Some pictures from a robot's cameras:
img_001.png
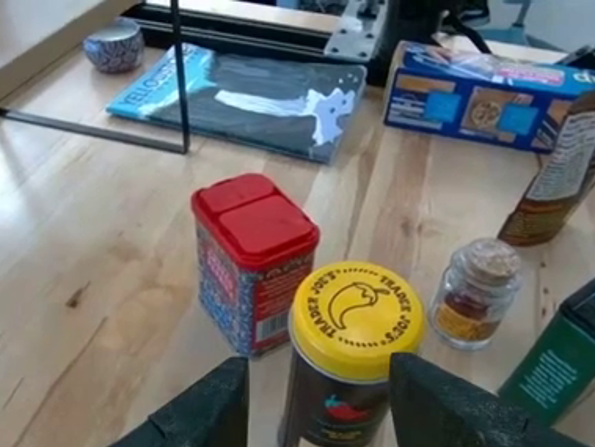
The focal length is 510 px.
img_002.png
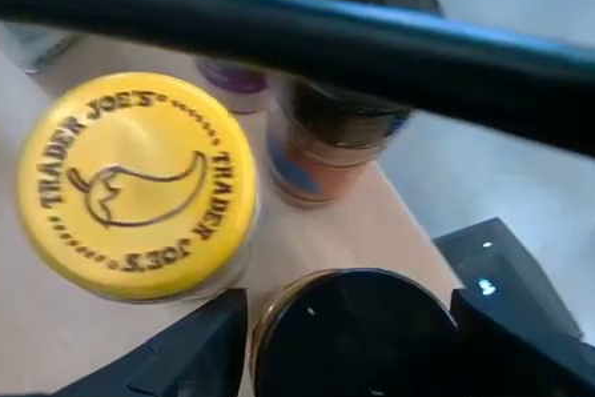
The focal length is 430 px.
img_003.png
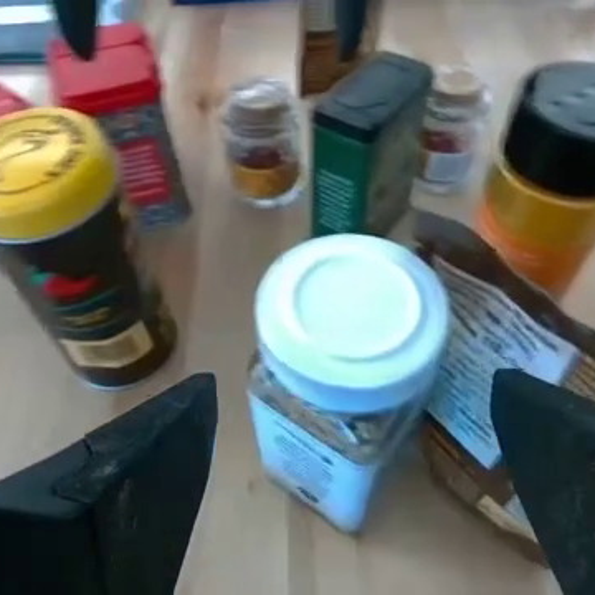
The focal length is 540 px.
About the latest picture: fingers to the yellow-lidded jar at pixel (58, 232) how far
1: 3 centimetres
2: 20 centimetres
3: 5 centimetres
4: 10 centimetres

4: 10 centimetres

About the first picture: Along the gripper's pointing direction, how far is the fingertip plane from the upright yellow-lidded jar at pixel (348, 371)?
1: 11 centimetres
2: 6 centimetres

2: 6 centimetres

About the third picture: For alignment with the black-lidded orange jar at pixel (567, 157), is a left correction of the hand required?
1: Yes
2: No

2: No

